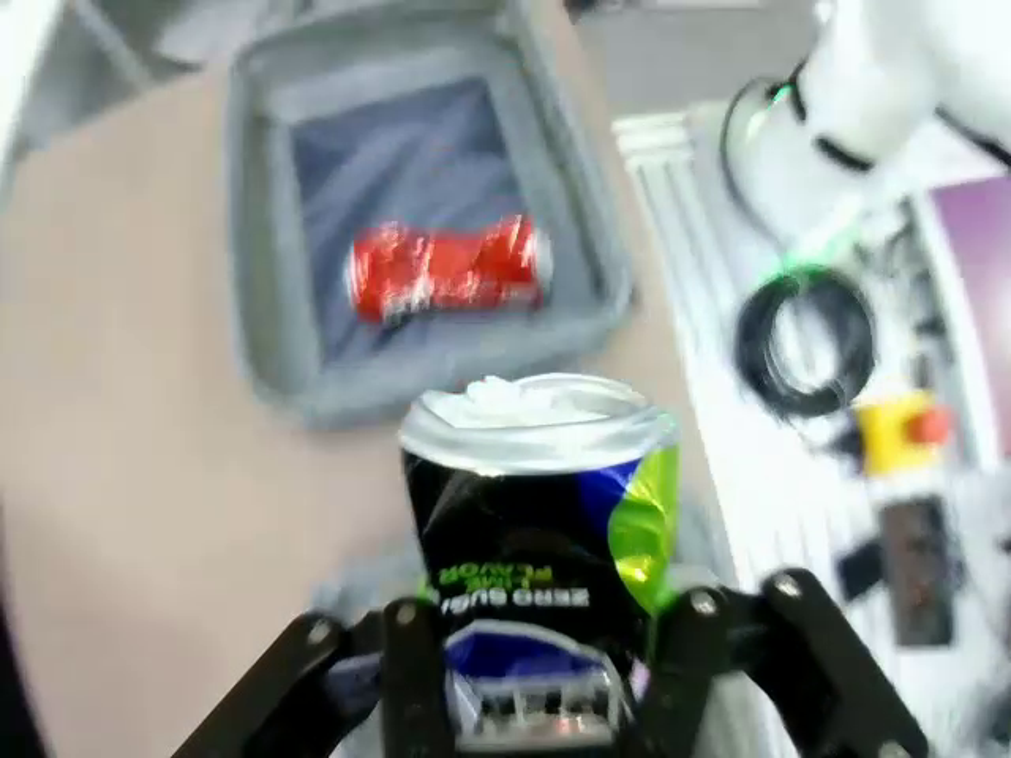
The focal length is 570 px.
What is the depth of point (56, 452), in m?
0.364
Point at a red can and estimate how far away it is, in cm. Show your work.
Position in the image: (405, 269)
Edge pixels: (347, 276), (548, 255)
Span in the image = √((548 - 347)² + (276 - 255)²) = 202 px
Actual span ≈ 12.6 cm
Distance from the camera = focal length · actual span / span in the image = 570 · 12.6 / 202 = 35.6 cm
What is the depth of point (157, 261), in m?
0.393
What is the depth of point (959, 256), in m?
0.485
